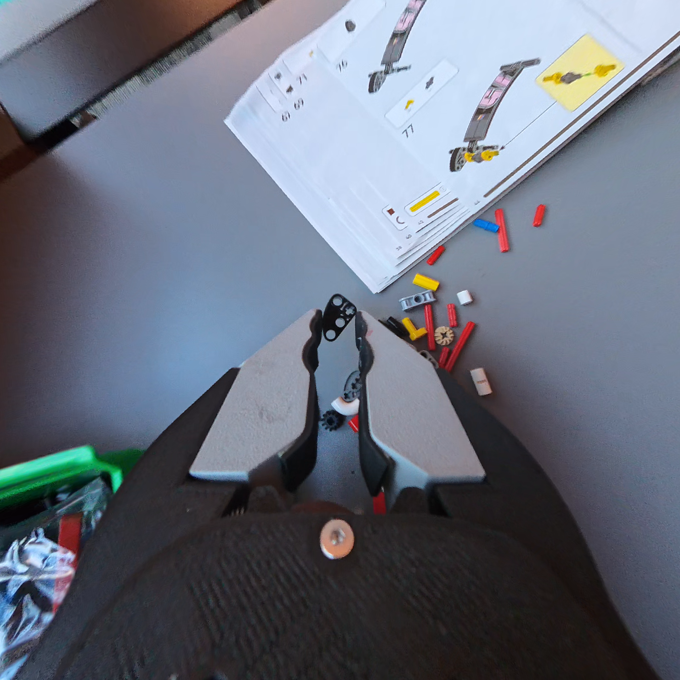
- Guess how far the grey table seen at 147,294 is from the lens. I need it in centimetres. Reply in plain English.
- The distance between the lens and the grey table seen at 147,294 is 21.3 centimetres.
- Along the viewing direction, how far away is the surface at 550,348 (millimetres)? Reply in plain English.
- Measured from the camera, the surface at 550,348 is 185 millimetres away.
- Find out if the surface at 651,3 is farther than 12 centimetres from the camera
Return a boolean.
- True
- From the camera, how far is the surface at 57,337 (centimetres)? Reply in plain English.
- The surface at 57,337 has a depth from the camera of 21.2 centimetres.
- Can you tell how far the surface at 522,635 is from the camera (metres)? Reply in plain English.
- From the viewpoint of this photo, the surface at 522,635 is 0.040 metres away.
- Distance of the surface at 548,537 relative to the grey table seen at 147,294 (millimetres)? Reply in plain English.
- The segment joining the grey table seen at 147,294 and the surface at 548,537 has a length of 252 millimetres.
